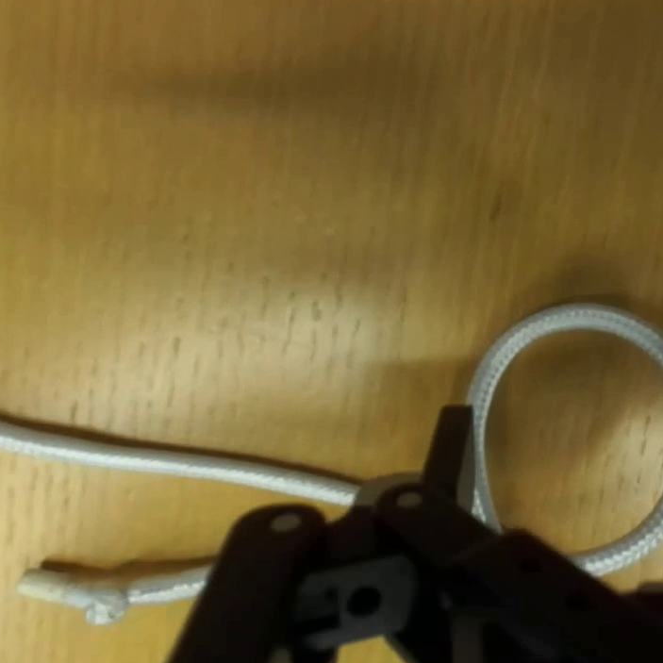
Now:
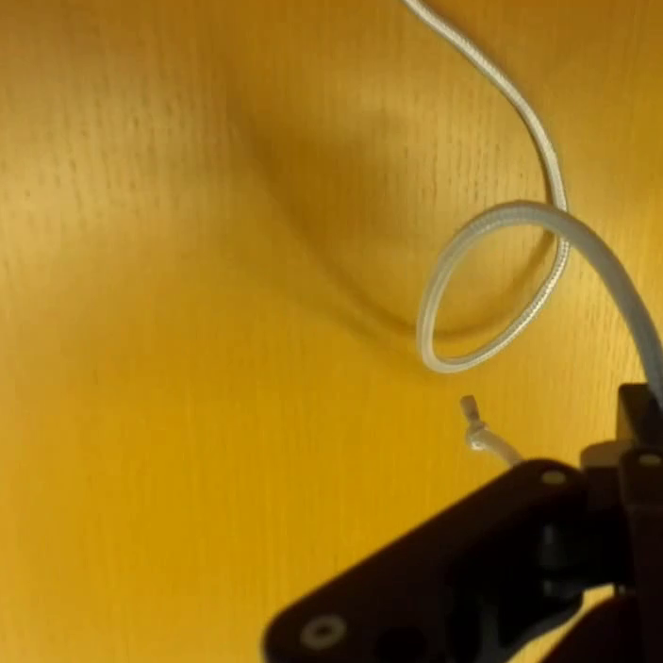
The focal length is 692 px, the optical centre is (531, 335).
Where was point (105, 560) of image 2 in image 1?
out of view
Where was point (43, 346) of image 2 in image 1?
out of view
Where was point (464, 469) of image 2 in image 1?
out of view
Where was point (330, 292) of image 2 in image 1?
out of view
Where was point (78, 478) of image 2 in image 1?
out of view
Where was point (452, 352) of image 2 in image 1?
out of view
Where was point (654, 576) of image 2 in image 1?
on the gripper
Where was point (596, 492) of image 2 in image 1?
on the gripper
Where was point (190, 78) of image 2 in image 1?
out of view
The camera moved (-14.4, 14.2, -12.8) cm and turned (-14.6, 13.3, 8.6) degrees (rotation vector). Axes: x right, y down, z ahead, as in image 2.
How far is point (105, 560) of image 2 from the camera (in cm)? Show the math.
Match in image 1: out of view, so can't triangulate
Depth by eye ≈ 30.6 cm
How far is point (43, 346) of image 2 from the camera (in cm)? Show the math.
Match in image 1: out of view, so can't triangulate
Depth by eye ≈ 26.5 cm
